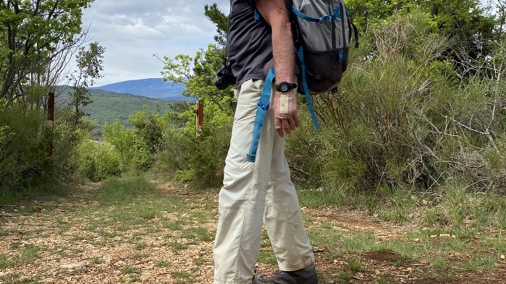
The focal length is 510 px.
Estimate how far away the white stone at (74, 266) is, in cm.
384.6
